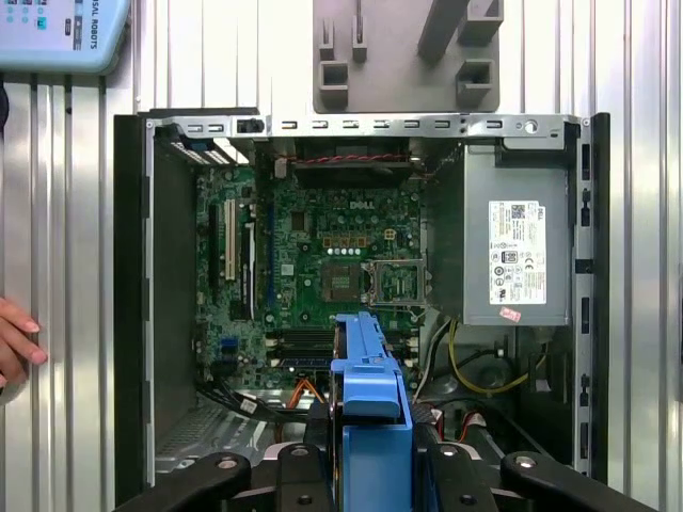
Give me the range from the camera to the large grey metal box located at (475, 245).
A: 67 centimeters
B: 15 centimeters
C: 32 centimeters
C
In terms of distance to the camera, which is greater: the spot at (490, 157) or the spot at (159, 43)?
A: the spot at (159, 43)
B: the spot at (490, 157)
A
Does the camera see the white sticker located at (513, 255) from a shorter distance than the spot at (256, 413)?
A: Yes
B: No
A
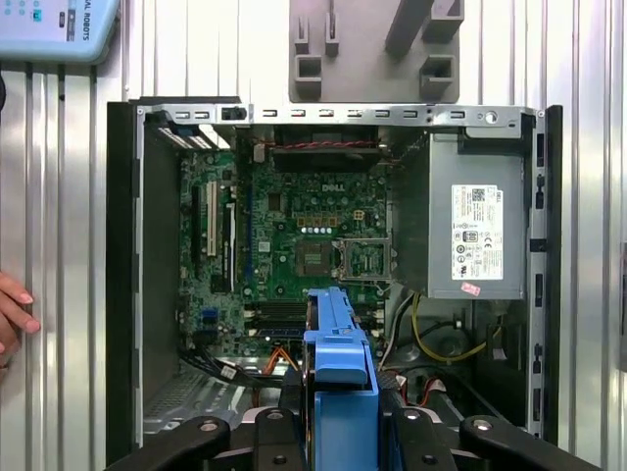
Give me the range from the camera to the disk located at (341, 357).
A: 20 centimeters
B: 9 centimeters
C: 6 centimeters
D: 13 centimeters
D
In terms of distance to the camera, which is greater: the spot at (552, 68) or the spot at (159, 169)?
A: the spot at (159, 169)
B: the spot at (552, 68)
B
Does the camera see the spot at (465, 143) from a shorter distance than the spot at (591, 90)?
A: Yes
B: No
A
